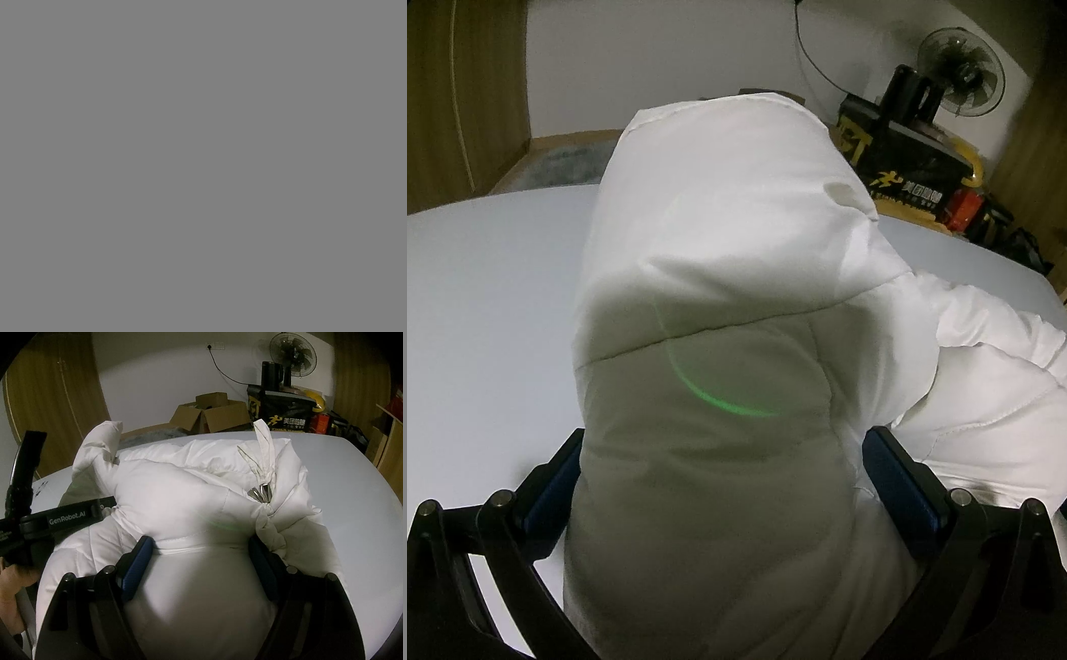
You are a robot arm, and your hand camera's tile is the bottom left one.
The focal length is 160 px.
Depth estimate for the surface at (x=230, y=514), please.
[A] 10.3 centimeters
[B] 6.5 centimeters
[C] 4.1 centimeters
A
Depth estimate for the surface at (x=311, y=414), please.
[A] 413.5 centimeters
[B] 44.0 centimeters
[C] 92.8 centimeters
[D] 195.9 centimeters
C
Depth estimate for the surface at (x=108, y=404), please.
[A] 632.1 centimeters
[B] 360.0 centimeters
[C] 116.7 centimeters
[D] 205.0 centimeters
C
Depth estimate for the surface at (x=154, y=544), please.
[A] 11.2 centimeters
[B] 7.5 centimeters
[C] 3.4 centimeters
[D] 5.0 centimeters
A
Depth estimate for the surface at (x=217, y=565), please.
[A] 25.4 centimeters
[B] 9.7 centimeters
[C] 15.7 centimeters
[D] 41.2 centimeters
B
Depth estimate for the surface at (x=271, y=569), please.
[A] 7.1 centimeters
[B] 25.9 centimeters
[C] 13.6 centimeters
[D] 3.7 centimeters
A
